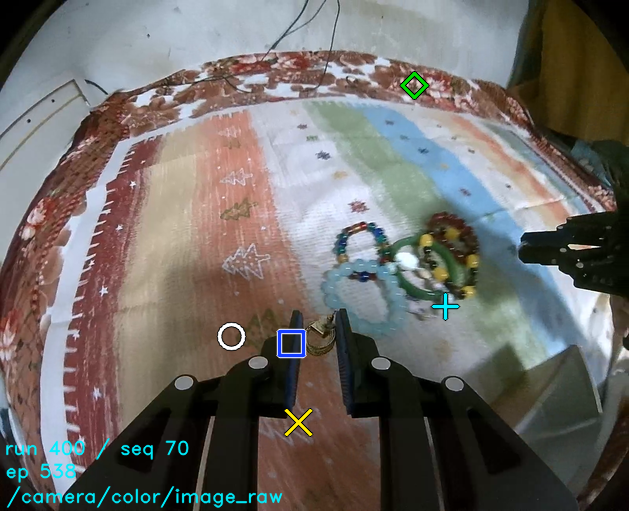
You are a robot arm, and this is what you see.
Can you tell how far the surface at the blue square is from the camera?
Around 9.2cm.
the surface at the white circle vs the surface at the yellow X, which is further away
The surface at the white circle.
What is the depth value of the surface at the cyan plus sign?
Around 19.6cm.
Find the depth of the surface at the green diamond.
Around 65.1cm.
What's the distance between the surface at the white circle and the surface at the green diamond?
Around 93.3cm.
